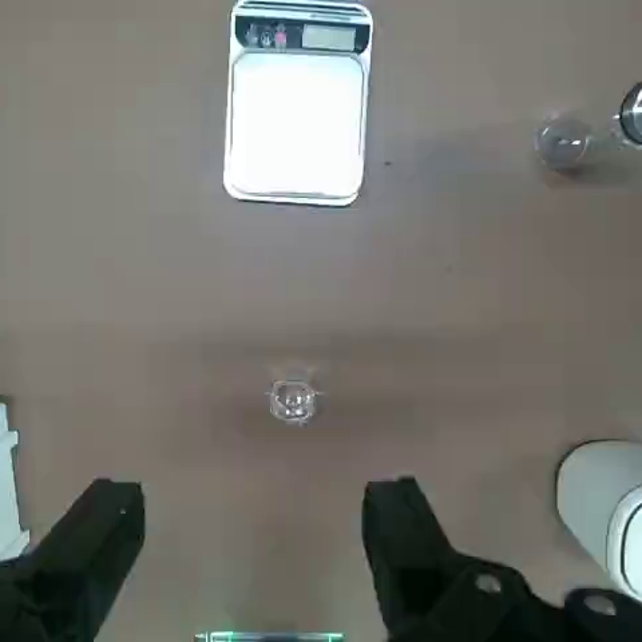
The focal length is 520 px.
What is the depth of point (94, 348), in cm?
61.4
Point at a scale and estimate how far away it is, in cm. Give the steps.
Pixel: (300, 54)
Edge pixels: (229, 98), (367, 105)
Apparent size = √((367 − 229)² + (105 − 98)²) = 138 px
True size ≈ 14.5 cm
Distance from the camera = focal length × true size ÷ apparent size = 520 × 14.5 ÷ 138 = 54.6 cm
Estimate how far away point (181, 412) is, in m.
0.628
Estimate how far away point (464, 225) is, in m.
0.587
